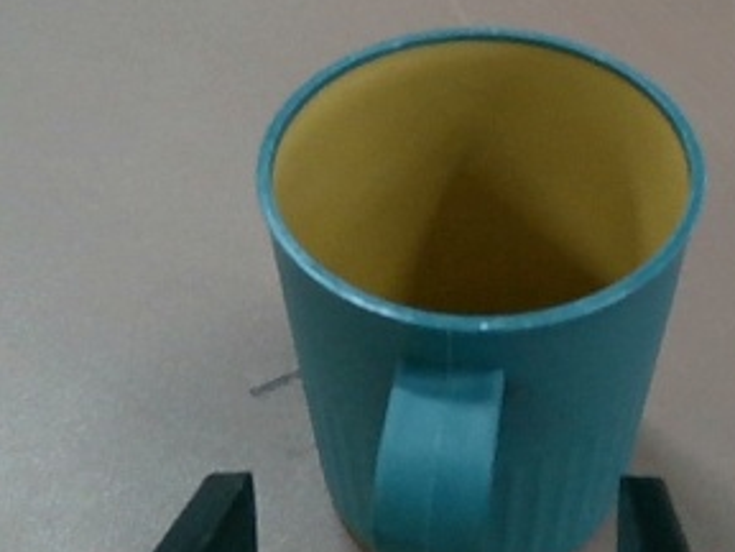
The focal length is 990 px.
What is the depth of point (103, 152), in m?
0.33
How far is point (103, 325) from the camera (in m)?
0.28
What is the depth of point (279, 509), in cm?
23.5
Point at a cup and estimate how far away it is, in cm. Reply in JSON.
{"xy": [483, 192], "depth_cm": 24.0}
